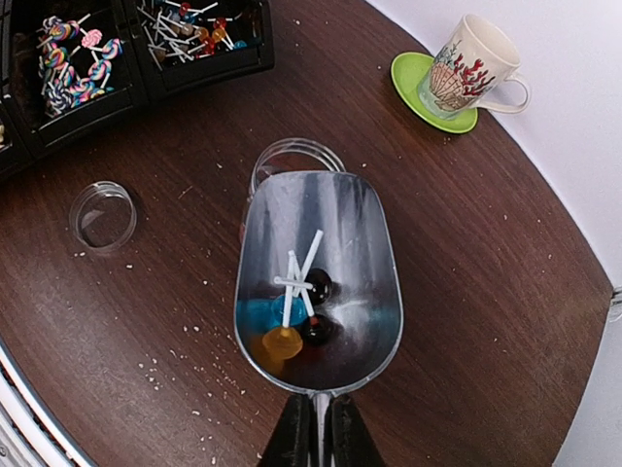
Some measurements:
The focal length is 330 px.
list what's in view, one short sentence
A metal scoop holding small lollipops, a patterned mug on a green saucer, clear round containers, and black bins of lollipops.
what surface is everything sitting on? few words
a dark brown wood-look tabletop
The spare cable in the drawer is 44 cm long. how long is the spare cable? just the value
44 cm
Estimate how far from the lens the metal scoop near x=335, y=224 is. Tell me briefly.
5.8 inches.
Compute the depth of the spot at x=568, y=253 in camera coordinates. Tell me briefly.
17.5 inches from the camera.
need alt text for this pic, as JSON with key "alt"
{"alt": "Scoop carrying a few small lollipops over a table, with a mug and candy bins nearby"}
